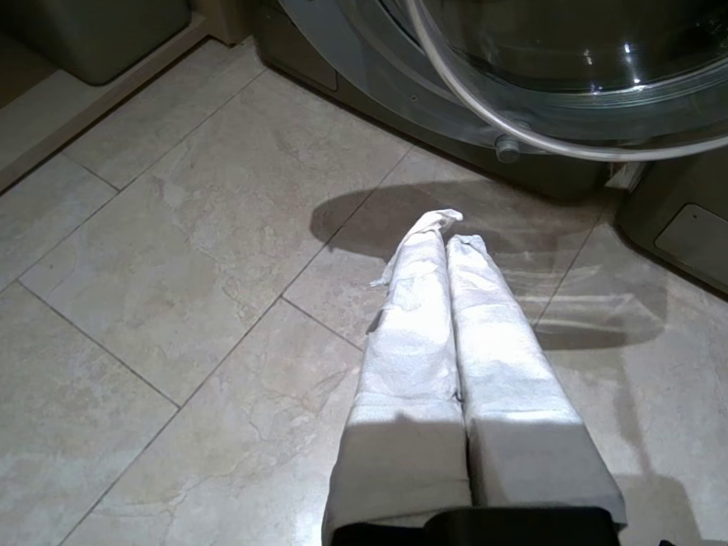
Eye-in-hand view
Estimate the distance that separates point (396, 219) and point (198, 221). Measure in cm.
31.9 cm or so.
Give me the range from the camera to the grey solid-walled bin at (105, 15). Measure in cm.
Around 90.5 cm.
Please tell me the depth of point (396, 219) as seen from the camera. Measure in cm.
Roughly 88.4 cm from the viewpoint.
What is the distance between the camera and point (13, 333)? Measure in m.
Close to 0.789 m.
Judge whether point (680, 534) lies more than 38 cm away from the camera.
Yes.
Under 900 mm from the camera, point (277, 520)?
Yes.
